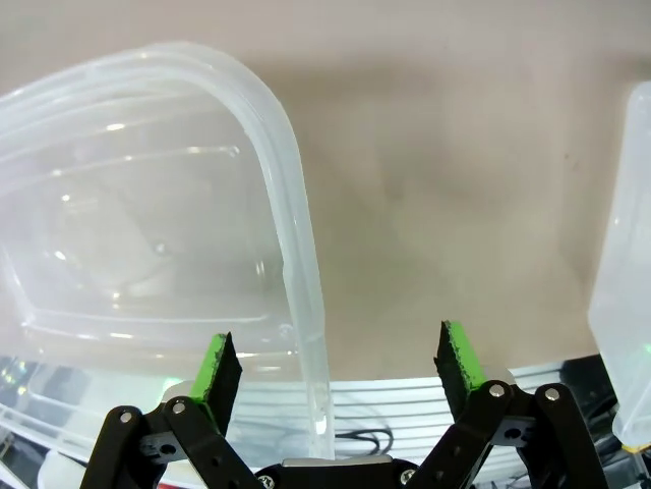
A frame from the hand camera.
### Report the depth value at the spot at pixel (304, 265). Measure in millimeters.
202 millimeters or so.

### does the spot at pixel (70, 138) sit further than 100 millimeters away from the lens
Yes.

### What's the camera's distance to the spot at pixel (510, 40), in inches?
Estimated at 5.5 inches.

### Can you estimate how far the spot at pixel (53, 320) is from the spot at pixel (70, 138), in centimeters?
The distance is about 17.0 centimeters.

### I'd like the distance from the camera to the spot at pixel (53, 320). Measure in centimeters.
25.3 centimeters.

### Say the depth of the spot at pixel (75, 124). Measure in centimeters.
The camera is 17.4 centimeters from the spot at pixel (75, 124).

